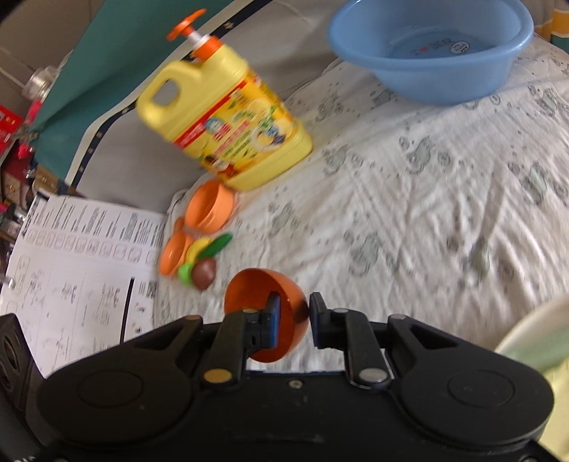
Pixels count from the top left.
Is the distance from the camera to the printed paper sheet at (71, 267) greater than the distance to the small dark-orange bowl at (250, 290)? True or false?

True.

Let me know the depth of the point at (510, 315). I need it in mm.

Around 147 mm.

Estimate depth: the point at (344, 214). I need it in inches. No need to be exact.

Around 11 in.

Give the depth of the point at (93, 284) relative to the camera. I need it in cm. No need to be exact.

Around 48 cm.

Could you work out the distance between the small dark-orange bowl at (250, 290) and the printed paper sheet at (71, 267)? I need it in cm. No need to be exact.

Around 61 cm.

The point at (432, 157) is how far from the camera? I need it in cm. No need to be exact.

Around 25 cm.

